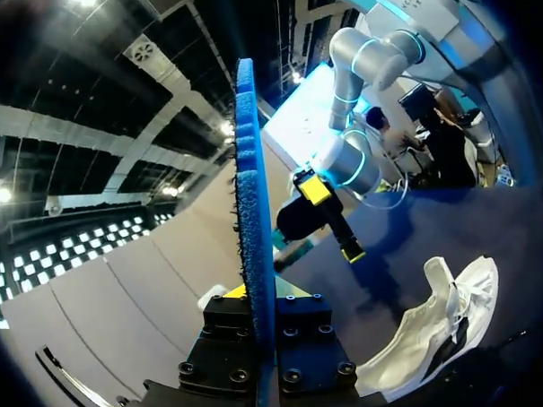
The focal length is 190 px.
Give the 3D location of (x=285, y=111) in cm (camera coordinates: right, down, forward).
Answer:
(15.7, -99.9, 189.2)

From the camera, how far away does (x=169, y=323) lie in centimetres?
158.2

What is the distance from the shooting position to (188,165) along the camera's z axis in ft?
20.376

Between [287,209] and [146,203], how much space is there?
24.344 feet

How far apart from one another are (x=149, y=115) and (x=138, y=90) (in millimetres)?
799

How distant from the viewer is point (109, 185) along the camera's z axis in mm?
4026

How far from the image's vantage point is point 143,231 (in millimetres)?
5449

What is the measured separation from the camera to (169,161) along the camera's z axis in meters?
5.357

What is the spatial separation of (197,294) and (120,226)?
492.3cm

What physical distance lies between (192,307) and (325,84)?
295.2cm

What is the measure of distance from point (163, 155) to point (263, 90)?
3911 mm

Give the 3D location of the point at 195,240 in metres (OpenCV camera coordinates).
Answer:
(-1.098, 0.536, 2.550)

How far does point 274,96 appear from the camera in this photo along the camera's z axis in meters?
6.219

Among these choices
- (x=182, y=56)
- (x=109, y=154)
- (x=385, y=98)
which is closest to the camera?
(x=385, y=98)

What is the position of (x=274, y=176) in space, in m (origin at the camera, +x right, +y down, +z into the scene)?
(0.034, -0.346, 2.389)

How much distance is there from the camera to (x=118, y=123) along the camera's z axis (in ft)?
9.955

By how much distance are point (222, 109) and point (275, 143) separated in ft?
13.574

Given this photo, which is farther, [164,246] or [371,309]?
[164,246]

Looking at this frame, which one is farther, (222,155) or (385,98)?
(222,155)

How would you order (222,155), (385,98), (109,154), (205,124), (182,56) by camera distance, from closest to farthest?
(385,98) < (182,56) < (109,154) < (205,124) < (222,155)

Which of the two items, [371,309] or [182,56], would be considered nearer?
[371,309]

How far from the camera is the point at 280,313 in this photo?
0.064 metres

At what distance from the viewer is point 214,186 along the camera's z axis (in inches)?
102.87
